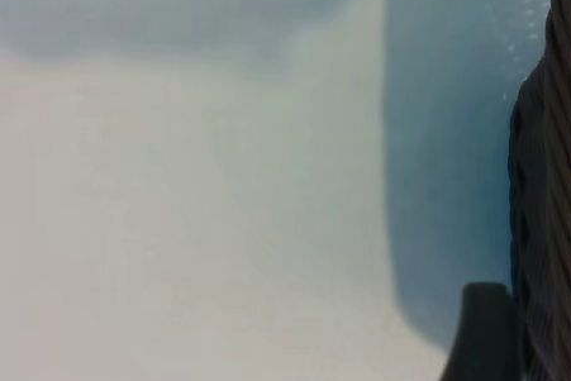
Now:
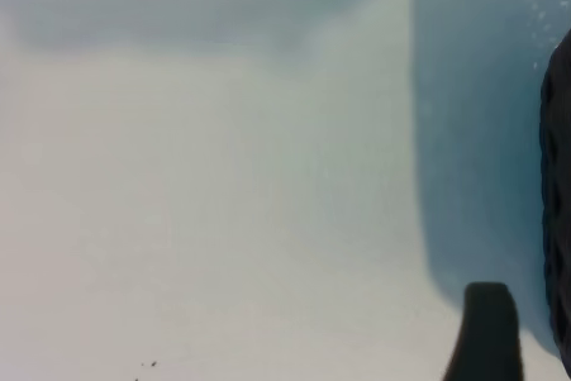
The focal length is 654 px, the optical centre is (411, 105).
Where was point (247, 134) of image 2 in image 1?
[216, 159]
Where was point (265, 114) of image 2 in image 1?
[234, 139]
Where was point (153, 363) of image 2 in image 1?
out of view
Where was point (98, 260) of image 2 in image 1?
[59, 283]
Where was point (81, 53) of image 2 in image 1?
[51, 75]
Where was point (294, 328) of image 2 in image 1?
[257, 356]
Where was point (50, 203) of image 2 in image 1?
[12, 224]
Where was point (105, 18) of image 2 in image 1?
[77, 40]
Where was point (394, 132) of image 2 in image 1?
[363, 159]
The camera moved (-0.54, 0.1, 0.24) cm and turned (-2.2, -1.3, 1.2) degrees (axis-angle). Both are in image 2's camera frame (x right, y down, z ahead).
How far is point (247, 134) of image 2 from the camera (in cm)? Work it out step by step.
In image 1: (216, 159)
Lens distortion: small
Corrected for the turn = (216, 159) rotated by (2.2, 1.3, -1.2) degrees = (233, 137)
Shift in x = 233 − 247 = -14 px
Pixels from centre = 233 − 411 = -178 px
Depth = (focal length × move right − pixels from centre × move ahead) / shift = (654 × (-0.54) − (-178) × 0.24) / (-14) = (-353.16 − (-42.72)) / (-14) = -310.44 / (-14) = 22.2 cm
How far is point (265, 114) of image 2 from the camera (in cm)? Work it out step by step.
In image 1: (234, 139)
Lens distortion: small
Corrected for the turn = (234, 139) rotated by (2.2, 1.3, -1.2) degrees = (251, 117)
Shift in x = 251 − 265 = -14 px
Pixels from centre = 251 − 411 = -160 px
Depth = (focal length × move right − pixels from centre × move ahead) / shift = (654 × (-0.54) − (-160) × 0.24) / (-14) = (-353.16 − (-38.4)) / (-14) = -314.76 / (-14) = 22.5 cm
